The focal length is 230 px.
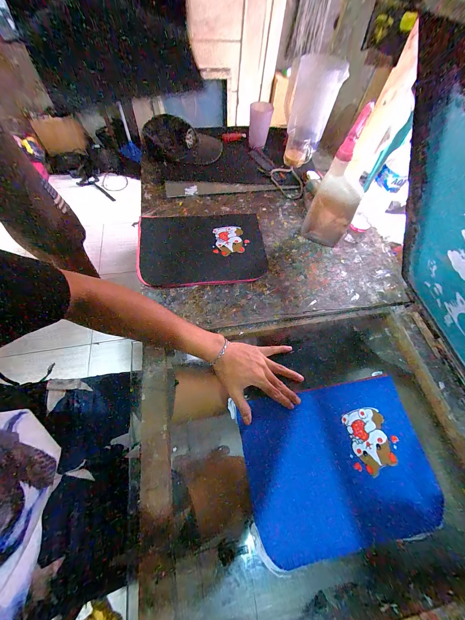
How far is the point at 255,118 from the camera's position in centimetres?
70.7

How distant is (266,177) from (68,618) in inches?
37.10

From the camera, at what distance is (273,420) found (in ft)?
1.342

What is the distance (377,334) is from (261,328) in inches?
9.78

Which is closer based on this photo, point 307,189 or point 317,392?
point 317,392

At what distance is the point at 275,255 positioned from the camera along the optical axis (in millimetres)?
571

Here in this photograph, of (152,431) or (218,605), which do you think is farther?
(152,431)

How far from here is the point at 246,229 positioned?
23.39 inches

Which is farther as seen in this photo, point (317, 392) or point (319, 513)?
point (317, 392)

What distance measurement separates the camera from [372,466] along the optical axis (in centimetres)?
36.8

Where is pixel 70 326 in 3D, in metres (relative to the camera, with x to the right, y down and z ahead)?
(-0.694, 0.071, 0.978)

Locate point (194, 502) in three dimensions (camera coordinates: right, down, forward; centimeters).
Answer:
(-6.3, 31.3, 37.2)

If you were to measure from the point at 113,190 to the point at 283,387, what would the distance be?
1.640m

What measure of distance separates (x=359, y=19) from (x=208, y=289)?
0.894 metres

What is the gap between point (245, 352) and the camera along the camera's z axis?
0.412 meters

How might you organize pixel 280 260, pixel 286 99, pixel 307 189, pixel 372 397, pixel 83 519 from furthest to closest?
pixel 286 99 > pixel 307 189 > pixel 280 260 > pixel 372 397 > pixel 83 519

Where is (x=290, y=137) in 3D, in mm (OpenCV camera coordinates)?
(180, -530, 701)

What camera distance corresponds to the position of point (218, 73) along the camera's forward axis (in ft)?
4.017

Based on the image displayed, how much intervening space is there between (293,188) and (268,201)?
98 mm

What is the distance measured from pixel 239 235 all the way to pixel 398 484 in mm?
570

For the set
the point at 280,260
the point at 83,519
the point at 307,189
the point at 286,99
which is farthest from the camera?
the point at 286,99

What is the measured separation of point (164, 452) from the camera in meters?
0.409

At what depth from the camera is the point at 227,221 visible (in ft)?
1.995
